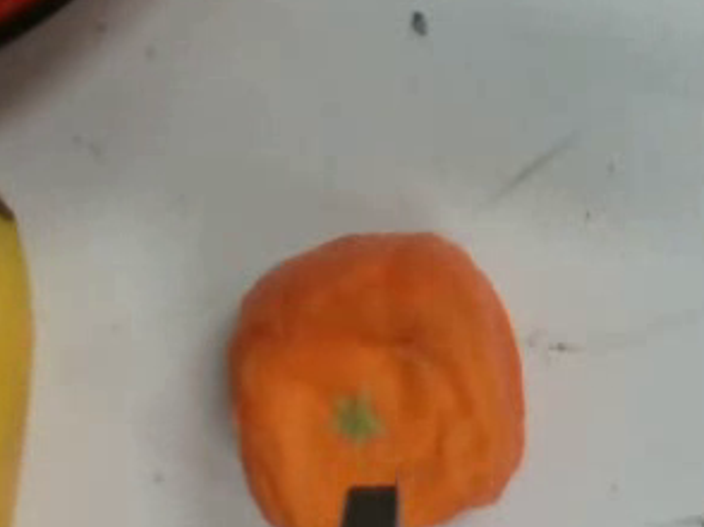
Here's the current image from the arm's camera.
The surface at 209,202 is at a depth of 11.8 inches.
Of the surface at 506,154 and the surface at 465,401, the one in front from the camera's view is the surface at 465,401.
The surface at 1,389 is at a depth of 11.0 inches.
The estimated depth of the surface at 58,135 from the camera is 11.9 inches.
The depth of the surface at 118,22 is 11.8 inches.
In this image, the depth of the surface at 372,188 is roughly 11.7 inches.
